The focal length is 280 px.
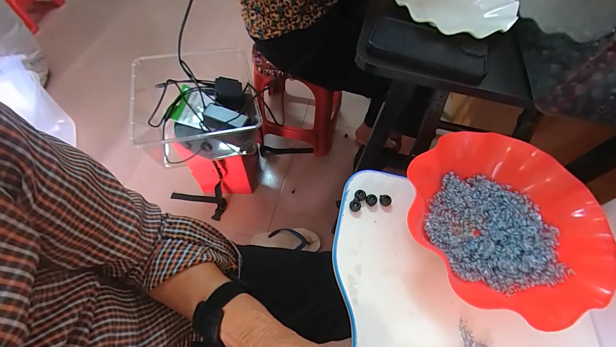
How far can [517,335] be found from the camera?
315 millimetres

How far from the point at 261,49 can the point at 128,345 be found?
0.773 m

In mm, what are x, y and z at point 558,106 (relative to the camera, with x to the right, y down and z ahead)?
(303, -81, 333)

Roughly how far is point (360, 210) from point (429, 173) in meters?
0.102

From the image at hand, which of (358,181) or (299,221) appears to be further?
(299,221)

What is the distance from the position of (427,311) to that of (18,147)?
1.311 ft

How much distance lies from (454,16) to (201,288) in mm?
533

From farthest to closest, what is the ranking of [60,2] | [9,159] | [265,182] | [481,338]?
1. [60,2]
2. [265,182]
3. [481,338]
4. [9,159]

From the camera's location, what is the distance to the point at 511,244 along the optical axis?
0.344m

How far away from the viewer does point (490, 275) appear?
0.323 metres

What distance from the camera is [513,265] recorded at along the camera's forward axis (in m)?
0.326

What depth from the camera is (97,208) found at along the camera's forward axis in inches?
9.85

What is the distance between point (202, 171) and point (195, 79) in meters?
0.340

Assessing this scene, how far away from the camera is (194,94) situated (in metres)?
0.823

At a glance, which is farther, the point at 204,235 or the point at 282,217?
the point at 282,217

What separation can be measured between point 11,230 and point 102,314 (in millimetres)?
141

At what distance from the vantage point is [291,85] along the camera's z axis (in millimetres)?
1290

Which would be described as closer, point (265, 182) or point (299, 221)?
point (299, 221)

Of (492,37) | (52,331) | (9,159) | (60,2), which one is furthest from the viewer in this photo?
(60,2)

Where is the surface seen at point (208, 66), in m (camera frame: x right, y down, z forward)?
(-0.299, -0.319, 0.825)

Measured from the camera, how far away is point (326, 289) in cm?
43.7

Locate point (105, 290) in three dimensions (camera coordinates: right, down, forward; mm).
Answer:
(-211, 122, 288)

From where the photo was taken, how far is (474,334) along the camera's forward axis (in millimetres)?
309
